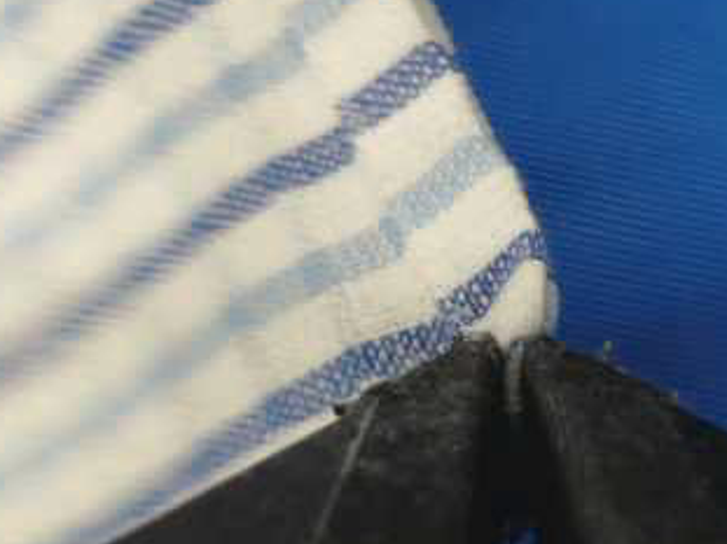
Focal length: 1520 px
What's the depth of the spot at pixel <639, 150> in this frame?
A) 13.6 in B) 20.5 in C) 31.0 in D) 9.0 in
D) 9.0 in

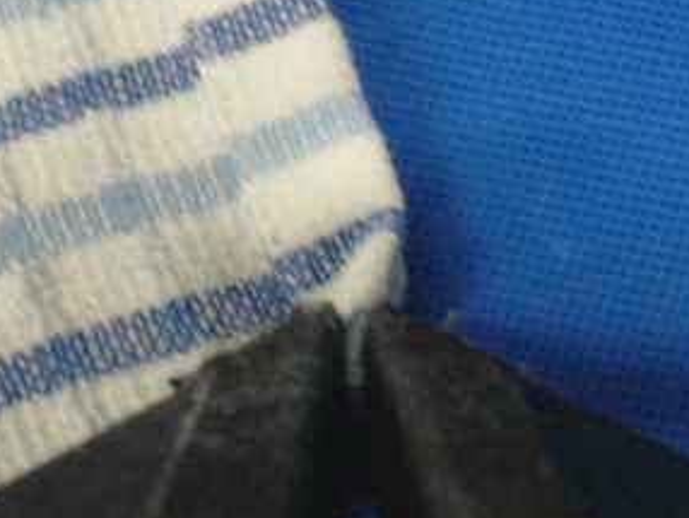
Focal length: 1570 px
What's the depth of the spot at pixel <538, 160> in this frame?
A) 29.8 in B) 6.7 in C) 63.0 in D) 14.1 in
B) 6.7 in

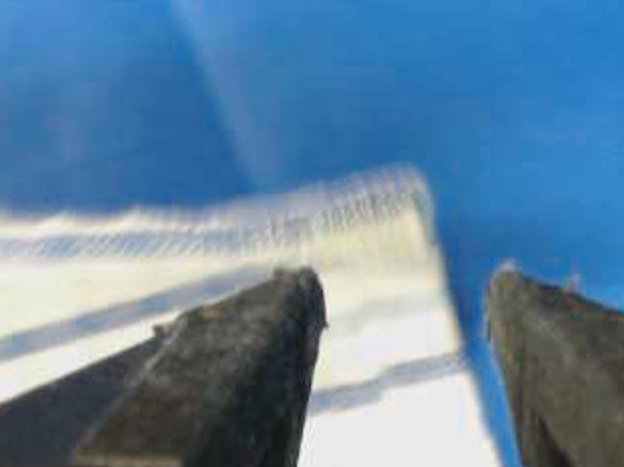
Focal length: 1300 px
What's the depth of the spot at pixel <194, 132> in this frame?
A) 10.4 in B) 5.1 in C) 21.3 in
A) 10.4 in

